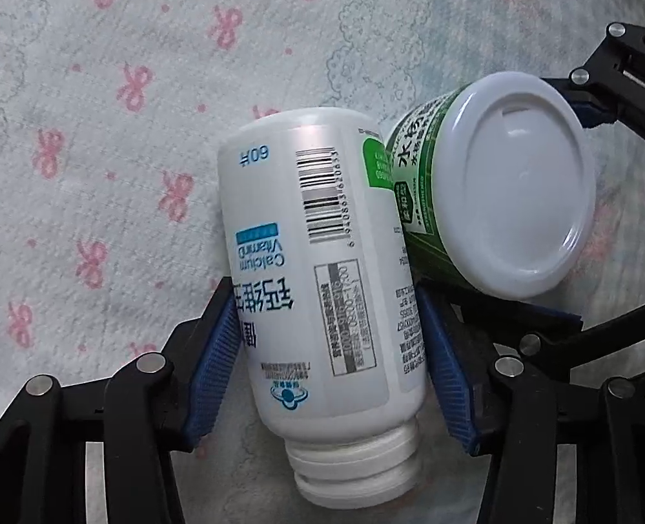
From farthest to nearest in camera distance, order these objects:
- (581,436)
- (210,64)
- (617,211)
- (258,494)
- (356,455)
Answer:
(617,211), (258,494), (210,64), (356,455), (581,436)

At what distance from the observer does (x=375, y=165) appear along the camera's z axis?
10.3 centimetres

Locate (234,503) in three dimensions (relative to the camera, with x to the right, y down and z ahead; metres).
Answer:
(-0.037, 0.105, 0.146)

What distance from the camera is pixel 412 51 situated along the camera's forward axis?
141 mm

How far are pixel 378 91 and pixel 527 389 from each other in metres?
0.12

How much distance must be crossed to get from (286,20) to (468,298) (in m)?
0.11

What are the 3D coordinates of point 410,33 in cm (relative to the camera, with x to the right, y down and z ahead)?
(3.6, -9.2, 14.0)

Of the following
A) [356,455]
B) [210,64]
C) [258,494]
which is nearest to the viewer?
[356,455]

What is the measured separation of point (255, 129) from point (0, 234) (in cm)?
9.7

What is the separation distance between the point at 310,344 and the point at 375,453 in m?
0.04

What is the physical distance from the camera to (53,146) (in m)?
0.10

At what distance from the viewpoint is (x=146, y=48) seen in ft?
0.36

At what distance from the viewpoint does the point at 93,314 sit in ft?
0.39

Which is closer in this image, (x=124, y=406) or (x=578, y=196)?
(x=124, y=406)

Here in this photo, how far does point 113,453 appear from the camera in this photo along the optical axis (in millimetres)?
57

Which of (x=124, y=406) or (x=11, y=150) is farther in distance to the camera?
(x=11, y=150)

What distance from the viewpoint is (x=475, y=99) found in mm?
97

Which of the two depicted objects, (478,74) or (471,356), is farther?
(478,74)

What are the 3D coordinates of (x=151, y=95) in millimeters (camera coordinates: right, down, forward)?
(-57, -52, 113)

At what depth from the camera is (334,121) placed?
0.10 m

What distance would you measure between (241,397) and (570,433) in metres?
0.11

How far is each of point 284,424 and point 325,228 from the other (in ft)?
0.17

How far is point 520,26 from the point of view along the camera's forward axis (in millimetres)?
159
